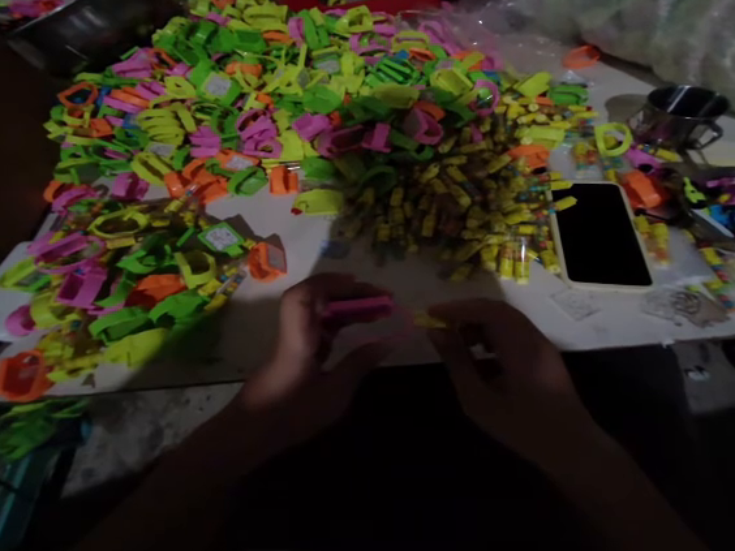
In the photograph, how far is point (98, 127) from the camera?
55.8 cm

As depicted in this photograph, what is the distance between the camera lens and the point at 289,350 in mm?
246

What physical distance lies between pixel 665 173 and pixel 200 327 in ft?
1.81

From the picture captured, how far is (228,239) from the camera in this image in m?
0.46

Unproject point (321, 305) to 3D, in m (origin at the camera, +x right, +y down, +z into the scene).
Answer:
(-0.029, 0.024, 0.269)

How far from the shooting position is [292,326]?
24.6 cm

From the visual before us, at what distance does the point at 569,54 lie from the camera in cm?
57.1

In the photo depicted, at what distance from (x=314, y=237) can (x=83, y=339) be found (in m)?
0.27

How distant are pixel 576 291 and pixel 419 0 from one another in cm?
68.2

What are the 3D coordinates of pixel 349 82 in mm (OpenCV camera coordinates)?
(-26, -359, 512)

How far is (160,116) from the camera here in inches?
21.51

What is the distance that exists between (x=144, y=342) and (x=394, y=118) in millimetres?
425

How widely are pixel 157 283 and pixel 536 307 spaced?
1.243 ft

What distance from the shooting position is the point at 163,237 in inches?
17.10

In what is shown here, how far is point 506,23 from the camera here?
21.77 inches

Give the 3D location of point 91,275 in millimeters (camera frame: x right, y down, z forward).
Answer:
(-264, -2, 395)

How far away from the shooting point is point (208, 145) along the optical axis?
567mm

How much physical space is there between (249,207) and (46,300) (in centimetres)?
23.8
